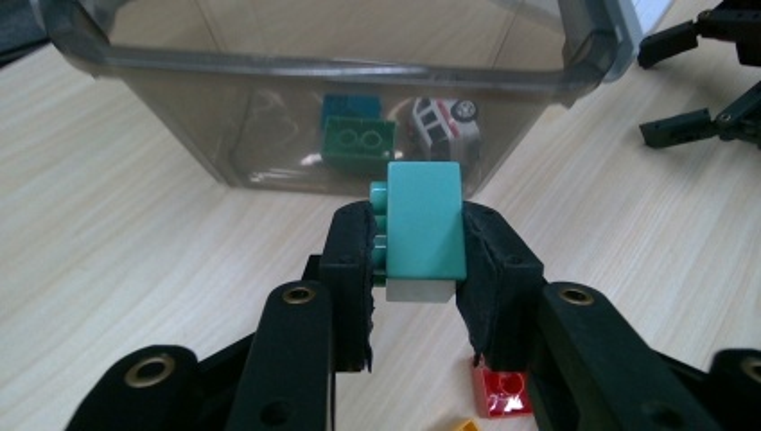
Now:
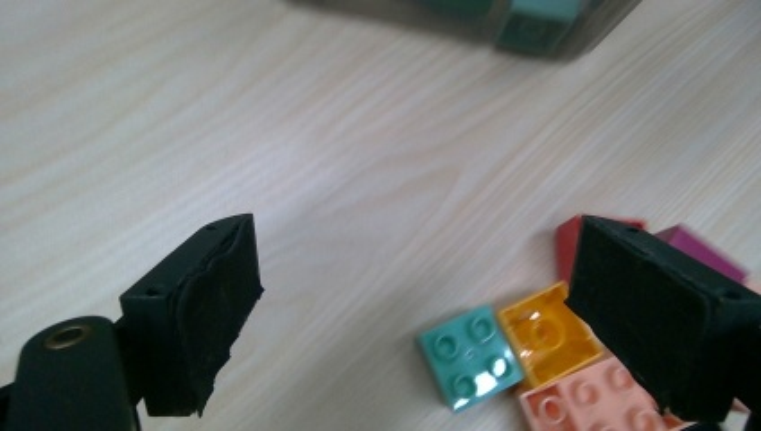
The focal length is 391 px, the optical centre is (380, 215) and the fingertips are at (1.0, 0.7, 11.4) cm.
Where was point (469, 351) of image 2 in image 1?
out of view
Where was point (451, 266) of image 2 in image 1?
[384, 410]
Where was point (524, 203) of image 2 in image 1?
[442, 337]
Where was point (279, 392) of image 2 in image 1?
out of view
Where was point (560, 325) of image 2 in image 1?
out of view
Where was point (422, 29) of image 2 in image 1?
[340, 193]
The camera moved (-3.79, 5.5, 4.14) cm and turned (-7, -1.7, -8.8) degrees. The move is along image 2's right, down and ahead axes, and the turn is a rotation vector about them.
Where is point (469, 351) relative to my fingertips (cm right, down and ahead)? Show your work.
In image 1: out of view, so can't triangulate
Depth ≈ 15.3 cm
Right of the camera = (x - centre x) * depth / focal length = (469 - 380) * 15.3 / 391 = 3.5 cm
Down from the camera = (y - centre y) * depth / focal length = (351 - 215) * 15.3 / 391 = 5.3 cm
From the fingertips = (right, down, depth) - fingertips = (3.5, 5.3, 15.3) - (1.0, 0.7, 11.4) = (2.5, 4.6, 3.9) cm
Between the fingers? no
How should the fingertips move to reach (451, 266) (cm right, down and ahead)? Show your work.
In image 1: (384, 410)
Lens distortion: small
Without the rotation = (384, 410) rotated by (7, 1.7, 8.8) degrees = (370, 353)
Shift in y = 353 - 266 = 87 px
Pixels from centre = 353 - 215 = 138 px
Depth = (focal length * move down - pixels from centre * move ahead) / shift = (391 * 5.5 - 138 * 4.14) / 87 = (2150.5 - 571.32) / 87 = 1579.18 / 87 = 18.2 cm
Right of the camera = (x - centre x) * depth / focal length = (451 - 380) * 18.2 / 391 = 3.3 cm
Down from the camera = (y - centre y) * depth / focal length = (266 - 215) * 18.2 / 391 = 2.4 cm
From the fingertips = (right, down, depth) - fingertips = (3.3, 2.4, 18.2) - (1.0, 0.7, 11.4) = (2.3, 1.7, 6.8) cm
Between the fingers? no
